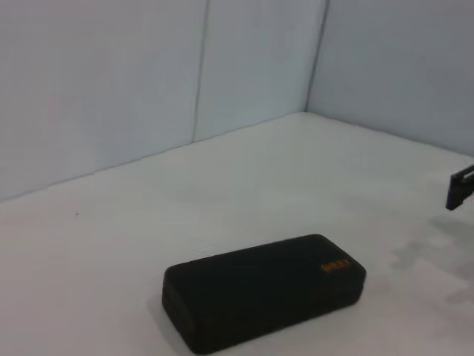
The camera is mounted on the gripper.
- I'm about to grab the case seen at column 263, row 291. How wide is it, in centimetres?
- 7.4 centimetres
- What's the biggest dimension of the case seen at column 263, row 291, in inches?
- 6.6 inches
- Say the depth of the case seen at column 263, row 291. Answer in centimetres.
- 33.9 centimetres
